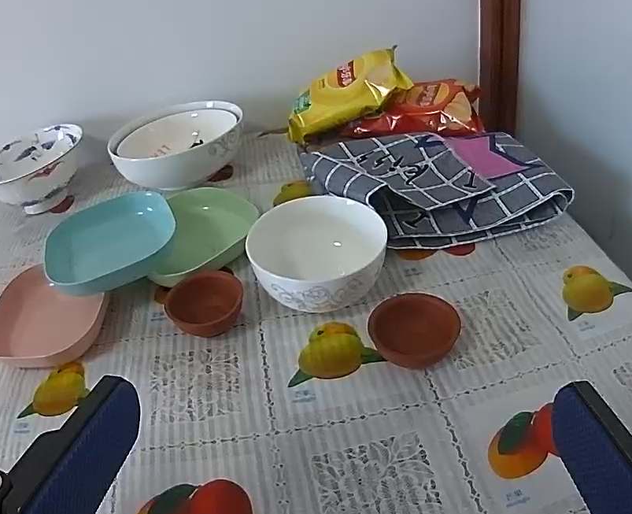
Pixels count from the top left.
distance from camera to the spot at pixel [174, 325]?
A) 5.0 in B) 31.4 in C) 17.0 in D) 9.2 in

C)

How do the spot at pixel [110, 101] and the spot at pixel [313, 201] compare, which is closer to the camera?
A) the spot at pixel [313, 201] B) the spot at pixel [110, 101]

A)

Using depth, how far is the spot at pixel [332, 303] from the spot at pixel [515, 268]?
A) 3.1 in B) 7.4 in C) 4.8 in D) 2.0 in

B)

